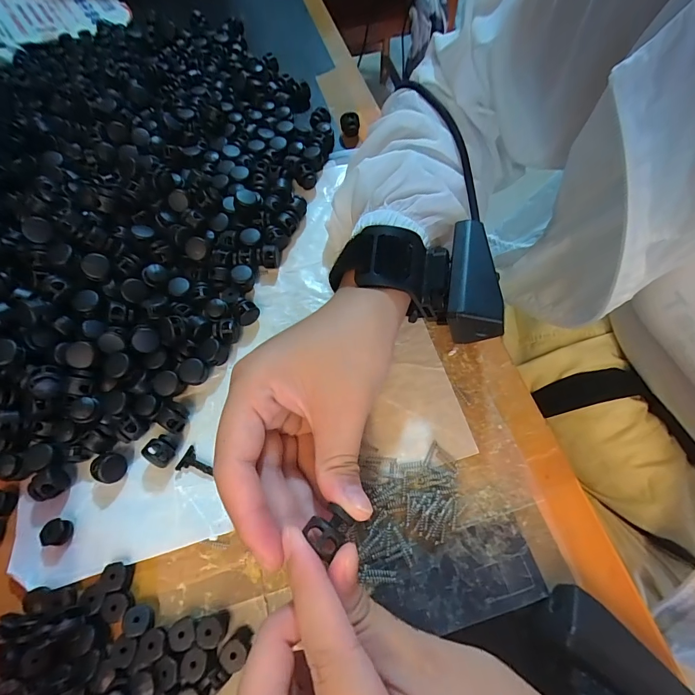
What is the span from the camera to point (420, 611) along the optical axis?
19.6 cm

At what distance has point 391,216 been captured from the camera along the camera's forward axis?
222 mm

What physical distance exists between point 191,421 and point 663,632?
41.6 cm

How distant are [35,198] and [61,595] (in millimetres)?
241

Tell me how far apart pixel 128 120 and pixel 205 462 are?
304 millimetres

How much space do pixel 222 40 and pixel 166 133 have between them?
0.146 m

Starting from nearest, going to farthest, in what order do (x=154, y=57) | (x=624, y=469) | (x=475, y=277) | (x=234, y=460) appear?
1. (x=234, y=460)
2. (x=475, y=277)
3. (x=624, y=469)
4. (x=154, y=57)

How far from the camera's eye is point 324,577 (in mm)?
134

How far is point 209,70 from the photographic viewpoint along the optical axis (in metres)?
0.360

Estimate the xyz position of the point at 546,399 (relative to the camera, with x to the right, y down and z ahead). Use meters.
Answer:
(0.188, 0.049, 0.352)

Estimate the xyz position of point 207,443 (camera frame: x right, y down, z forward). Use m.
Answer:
(-0.087, 0.059, 0.231)

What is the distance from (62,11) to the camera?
0.417m

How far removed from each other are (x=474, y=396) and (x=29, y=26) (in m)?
0.591

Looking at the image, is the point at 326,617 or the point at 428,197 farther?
the point at 428,197

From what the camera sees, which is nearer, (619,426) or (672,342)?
(672,342)

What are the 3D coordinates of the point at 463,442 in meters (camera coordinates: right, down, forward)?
(0.072, 0.058, 0.229)

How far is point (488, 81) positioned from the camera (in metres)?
0.239

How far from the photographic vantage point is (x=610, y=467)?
1.029 feet

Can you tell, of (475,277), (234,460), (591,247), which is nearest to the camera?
(234,460)

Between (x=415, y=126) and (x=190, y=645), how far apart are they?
1.077 feet

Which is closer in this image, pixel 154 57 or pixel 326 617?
pixel 326 617

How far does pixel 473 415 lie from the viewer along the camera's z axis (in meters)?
0.236

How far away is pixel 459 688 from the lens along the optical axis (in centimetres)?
12.8
